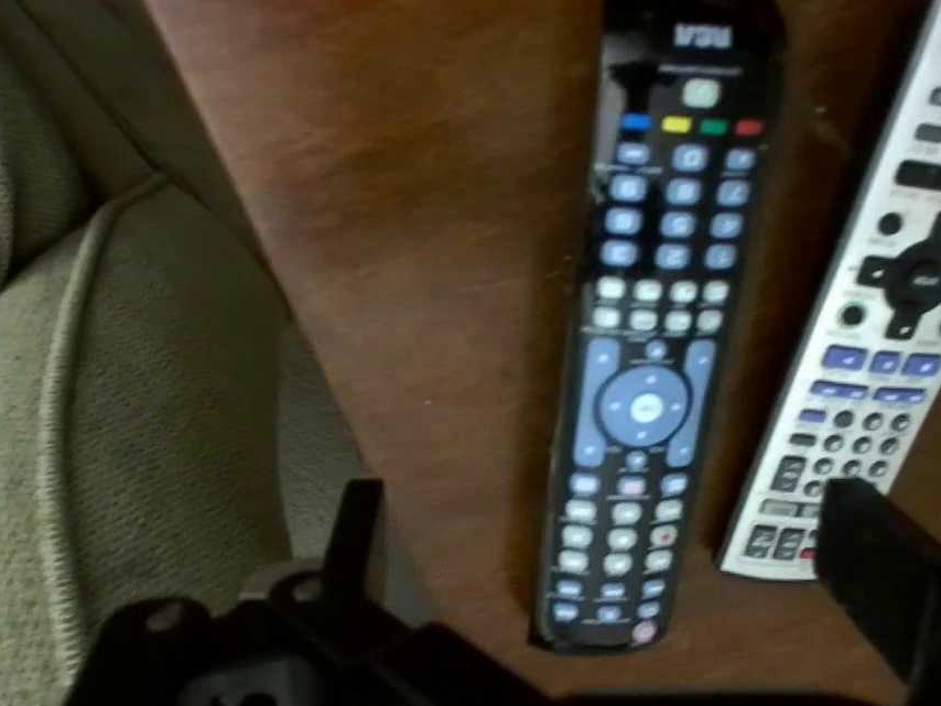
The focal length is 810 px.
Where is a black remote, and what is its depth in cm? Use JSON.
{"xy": [656, 332], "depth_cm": 23.2}
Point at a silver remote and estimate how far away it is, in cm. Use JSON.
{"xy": [896, 332], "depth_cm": 24.9}
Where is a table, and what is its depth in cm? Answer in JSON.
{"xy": [439, 332], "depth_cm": 24.9}
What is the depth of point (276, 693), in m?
0.114
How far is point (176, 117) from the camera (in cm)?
64.9
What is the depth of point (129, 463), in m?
0.295
